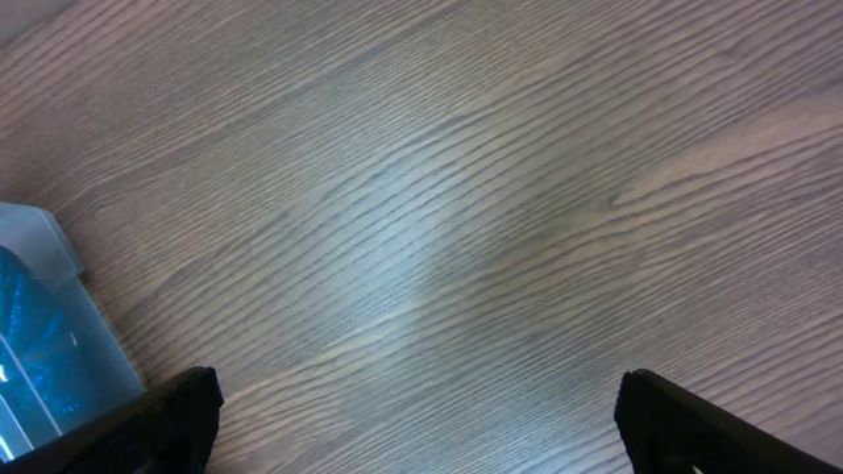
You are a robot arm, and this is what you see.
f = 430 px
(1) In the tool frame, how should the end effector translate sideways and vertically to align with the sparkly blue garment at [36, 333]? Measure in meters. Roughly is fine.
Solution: 0.29 m to the left / 0.13 m down
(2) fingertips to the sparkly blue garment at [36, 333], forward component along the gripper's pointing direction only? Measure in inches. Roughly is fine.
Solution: About 7 in
